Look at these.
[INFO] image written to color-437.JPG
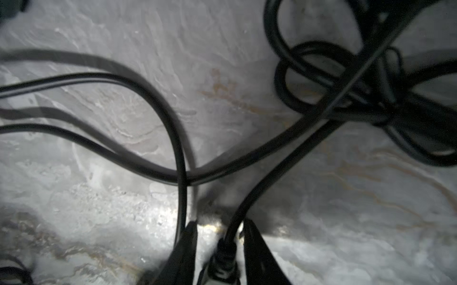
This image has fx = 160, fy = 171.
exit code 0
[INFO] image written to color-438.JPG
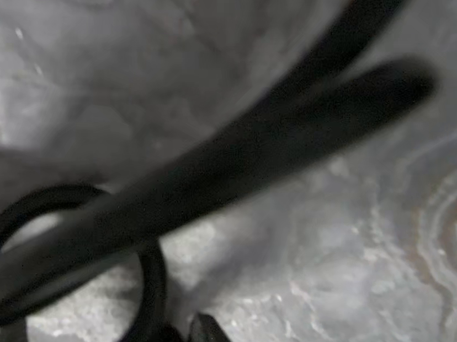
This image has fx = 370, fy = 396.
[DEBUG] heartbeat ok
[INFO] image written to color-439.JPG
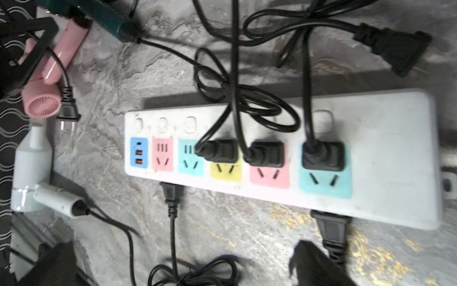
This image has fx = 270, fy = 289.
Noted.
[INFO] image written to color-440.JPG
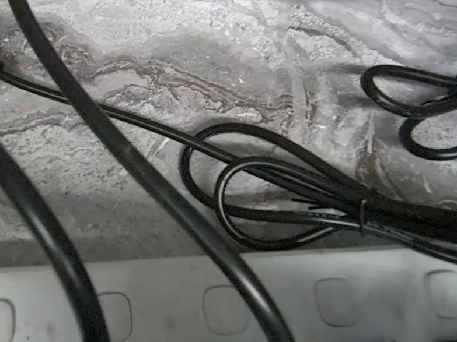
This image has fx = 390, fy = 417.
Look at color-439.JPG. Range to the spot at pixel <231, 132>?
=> 9.8 in
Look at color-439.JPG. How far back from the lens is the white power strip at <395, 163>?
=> 7.4 in
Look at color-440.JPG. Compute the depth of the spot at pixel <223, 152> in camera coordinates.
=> 7.9 in
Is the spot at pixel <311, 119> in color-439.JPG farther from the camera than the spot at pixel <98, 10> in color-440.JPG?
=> No
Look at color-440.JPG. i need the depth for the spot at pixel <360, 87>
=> 9.8 in
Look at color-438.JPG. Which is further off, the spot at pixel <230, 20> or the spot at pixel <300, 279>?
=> The spot at pixel <300, 279>
